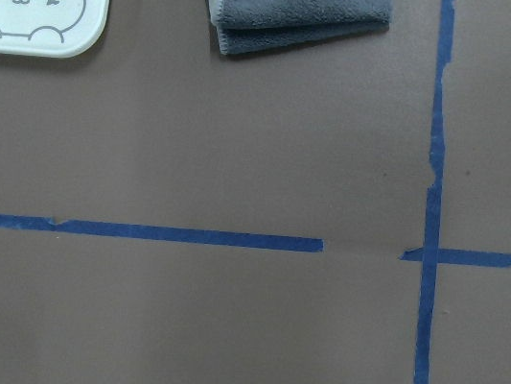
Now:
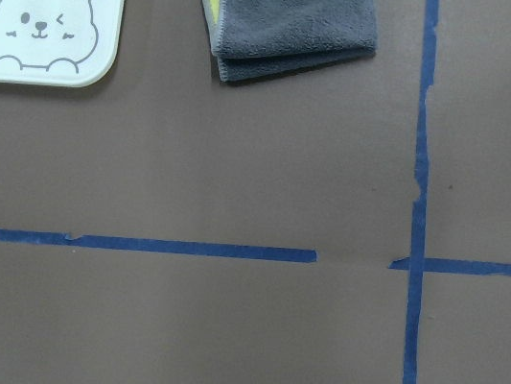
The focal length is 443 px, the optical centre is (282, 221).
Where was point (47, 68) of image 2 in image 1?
[29, 37]
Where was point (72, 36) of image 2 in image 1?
[57, 1]
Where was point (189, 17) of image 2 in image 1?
out of view
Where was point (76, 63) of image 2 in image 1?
[61, 32]
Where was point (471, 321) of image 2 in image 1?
[487, 316]
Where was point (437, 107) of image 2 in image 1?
[455, 86]
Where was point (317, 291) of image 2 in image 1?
[323, 283]
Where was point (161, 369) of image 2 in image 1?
[153, 365]
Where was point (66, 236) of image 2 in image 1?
[50, 221]
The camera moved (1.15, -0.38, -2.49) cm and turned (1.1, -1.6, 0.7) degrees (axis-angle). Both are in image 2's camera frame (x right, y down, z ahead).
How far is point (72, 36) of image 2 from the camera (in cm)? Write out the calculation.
In image 1: (57, 1)
Lens distortion: small
With the camera's turn undone = (57, 1) rotated by (-1.1, 1.6, -0.7) degrees = (72, 17)
Shift in y = 17 - 36 = -19 px
Pixels from centre = 17 - 221 = -204 px
Depth = (focal length * move down - pixels from centre * move ahead) / shift = (443 * (-0.38) - (-204) * (-2.49)) / (-19) = (-168.34 - 507.96) / (-19) = -676.3 / (-19) = 35.6 cm
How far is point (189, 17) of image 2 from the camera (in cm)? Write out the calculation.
In image 1: out of view, so can't triangulate
Estimated depth: about 35.4 cm
